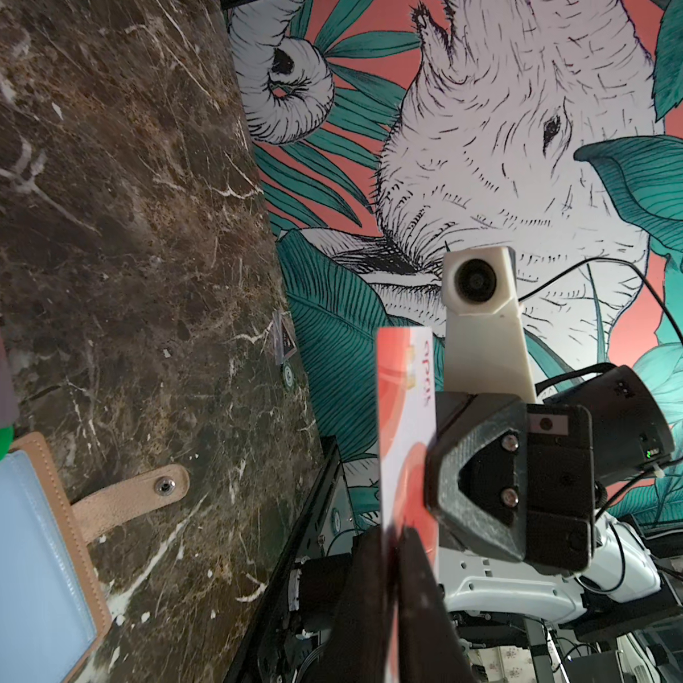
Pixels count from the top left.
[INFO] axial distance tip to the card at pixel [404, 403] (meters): 0.006
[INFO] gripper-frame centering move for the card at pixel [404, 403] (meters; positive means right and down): (0.004, -0.037)
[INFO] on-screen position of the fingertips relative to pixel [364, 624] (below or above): above
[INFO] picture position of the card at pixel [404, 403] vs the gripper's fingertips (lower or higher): higher
